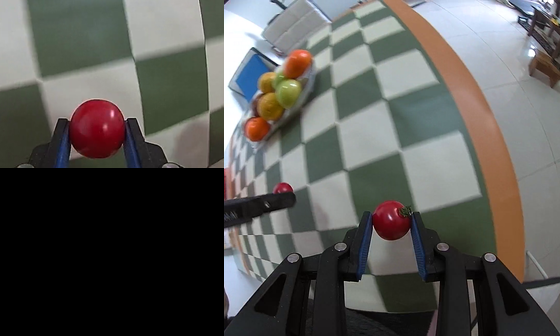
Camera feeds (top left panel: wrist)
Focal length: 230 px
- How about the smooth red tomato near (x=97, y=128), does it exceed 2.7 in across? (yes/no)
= no
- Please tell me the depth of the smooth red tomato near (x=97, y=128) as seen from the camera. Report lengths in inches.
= 4.4
